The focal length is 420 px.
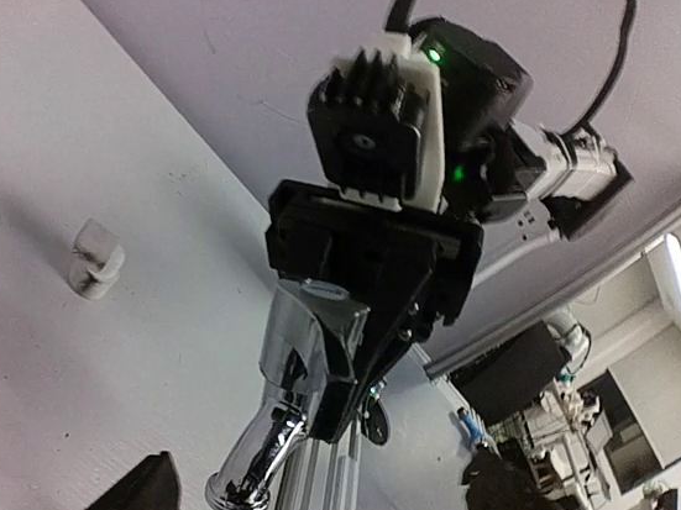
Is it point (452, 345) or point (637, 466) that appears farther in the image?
point (637, 466)

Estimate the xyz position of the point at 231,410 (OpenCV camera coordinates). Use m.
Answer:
(-0.104, 0.149, 0.375)

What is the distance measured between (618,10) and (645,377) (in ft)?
19.140

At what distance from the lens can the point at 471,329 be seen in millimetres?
810

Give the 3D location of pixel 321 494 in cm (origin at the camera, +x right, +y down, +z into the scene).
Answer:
(-1.8, 24.6, 38.5)

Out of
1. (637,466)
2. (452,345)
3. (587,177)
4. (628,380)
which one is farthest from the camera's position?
(628,380)

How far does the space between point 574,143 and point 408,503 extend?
19.44 inches

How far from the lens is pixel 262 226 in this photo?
65.3cm

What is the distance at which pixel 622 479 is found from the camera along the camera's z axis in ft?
12.669

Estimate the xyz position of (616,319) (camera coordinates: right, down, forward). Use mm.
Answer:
(3870, 875, 4996)

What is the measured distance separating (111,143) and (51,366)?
303 mm

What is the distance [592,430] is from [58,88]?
2.938 meters

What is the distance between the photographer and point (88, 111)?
1.426 feet

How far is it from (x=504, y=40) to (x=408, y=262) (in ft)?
1.907

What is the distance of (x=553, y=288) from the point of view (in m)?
0.753

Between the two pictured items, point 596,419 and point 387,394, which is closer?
point 387,394

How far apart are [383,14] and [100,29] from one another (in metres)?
0.472

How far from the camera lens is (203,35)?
0.607 meters

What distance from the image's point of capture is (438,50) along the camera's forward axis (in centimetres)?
19.0

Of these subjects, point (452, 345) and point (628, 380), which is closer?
point (452, 345)

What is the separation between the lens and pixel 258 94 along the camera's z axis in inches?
25.36

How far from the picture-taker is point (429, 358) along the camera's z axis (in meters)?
0.851

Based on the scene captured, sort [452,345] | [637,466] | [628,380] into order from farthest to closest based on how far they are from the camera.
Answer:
[628,380], [637,466], [452,345]
